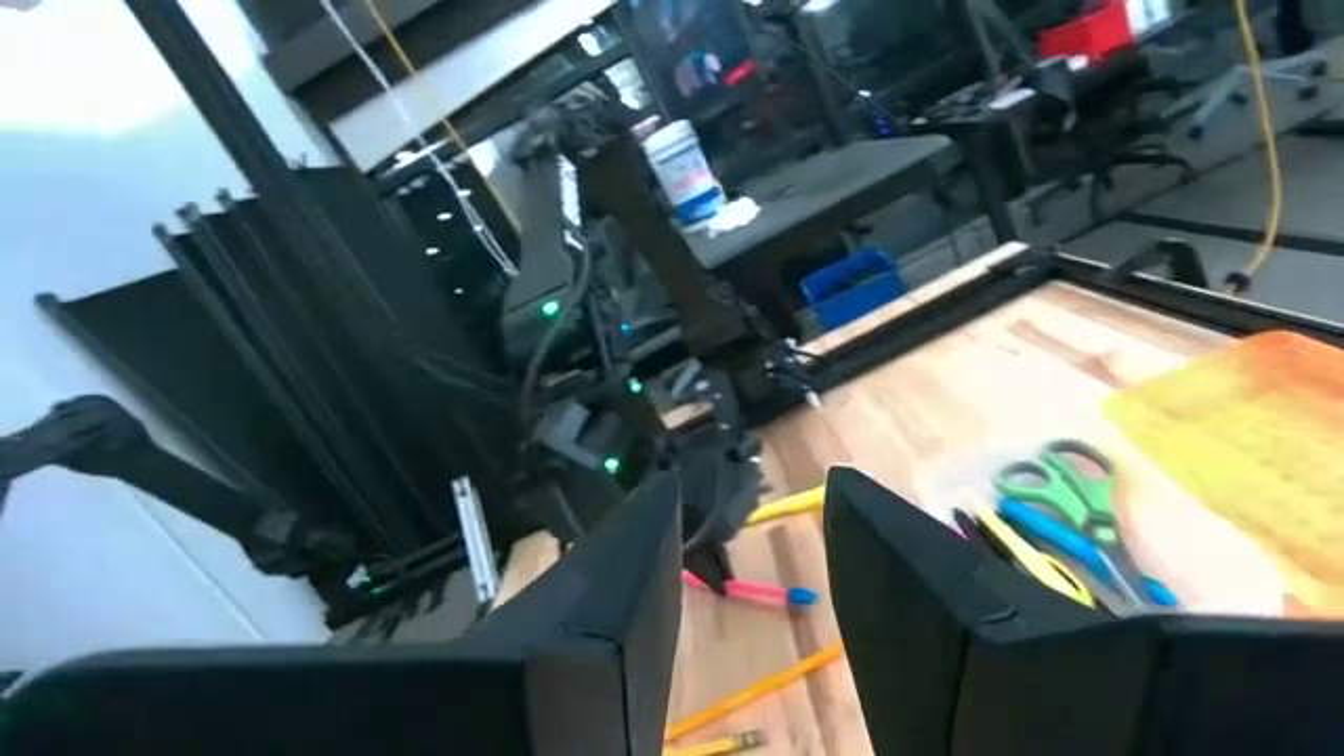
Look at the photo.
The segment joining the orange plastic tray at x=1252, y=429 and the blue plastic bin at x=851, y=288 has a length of 294.8 centimeters.
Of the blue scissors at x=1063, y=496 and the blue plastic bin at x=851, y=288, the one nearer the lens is the blue scissors.
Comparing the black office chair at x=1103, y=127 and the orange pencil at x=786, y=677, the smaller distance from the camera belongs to the orange pencil.
